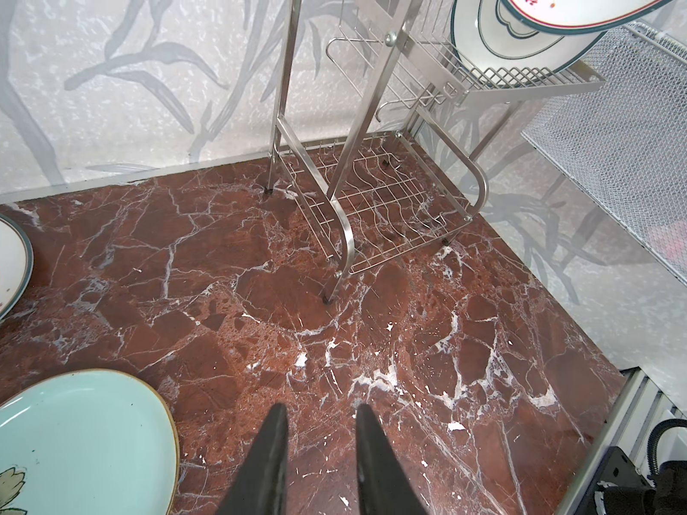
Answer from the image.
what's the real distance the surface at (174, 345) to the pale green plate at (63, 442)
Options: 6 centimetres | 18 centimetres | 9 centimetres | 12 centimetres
12 centimetres
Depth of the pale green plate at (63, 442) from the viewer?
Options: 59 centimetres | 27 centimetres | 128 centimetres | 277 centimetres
27 centimetres
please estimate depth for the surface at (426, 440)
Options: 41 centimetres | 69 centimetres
41 centimetres
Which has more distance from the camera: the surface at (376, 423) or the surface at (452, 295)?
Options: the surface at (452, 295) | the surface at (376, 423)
the surface at (452, 295)
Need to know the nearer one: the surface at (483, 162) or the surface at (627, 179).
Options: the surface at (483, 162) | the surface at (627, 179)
the surface at (627, 179)
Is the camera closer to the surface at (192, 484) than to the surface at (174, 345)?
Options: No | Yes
Yes
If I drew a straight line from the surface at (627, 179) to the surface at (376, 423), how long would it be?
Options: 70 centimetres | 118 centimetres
70 centimetres
